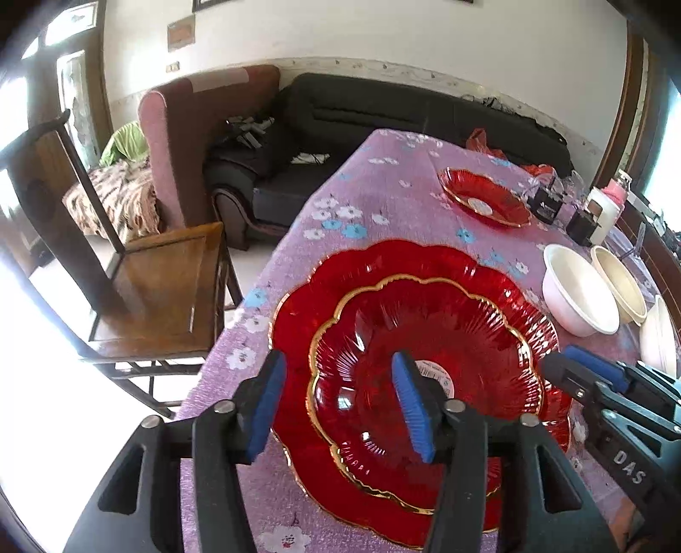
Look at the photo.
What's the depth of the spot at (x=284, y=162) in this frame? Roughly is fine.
47 in
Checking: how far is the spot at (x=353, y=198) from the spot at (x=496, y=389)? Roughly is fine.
10 in
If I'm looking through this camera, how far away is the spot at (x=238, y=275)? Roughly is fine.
48 in
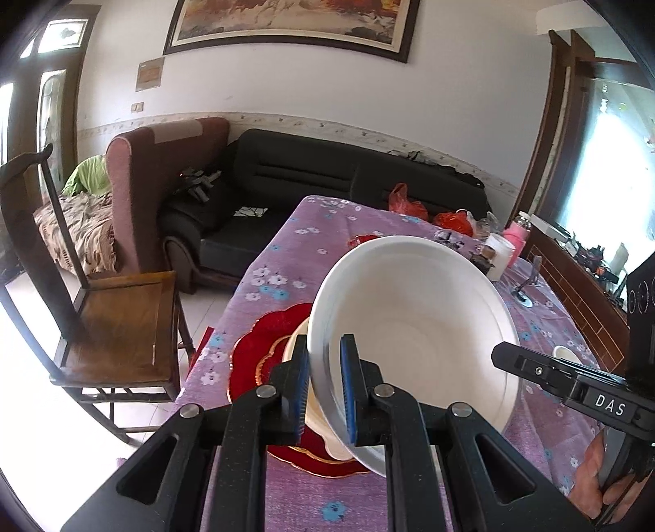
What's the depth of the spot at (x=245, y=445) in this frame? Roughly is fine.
2 in
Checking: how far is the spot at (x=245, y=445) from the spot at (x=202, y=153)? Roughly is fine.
64 in
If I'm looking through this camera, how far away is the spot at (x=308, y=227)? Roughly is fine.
22 in
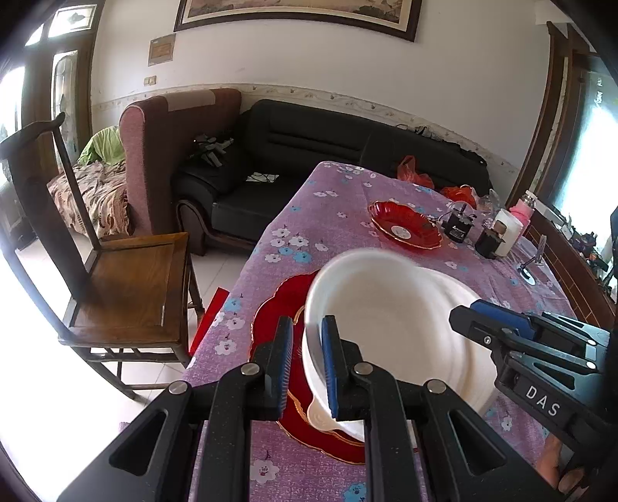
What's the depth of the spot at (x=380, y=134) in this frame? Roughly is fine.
52 in
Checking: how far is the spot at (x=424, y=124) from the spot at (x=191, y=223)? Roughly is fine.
68 in
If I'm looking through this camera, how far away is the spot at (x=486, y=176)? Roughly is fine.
50 in
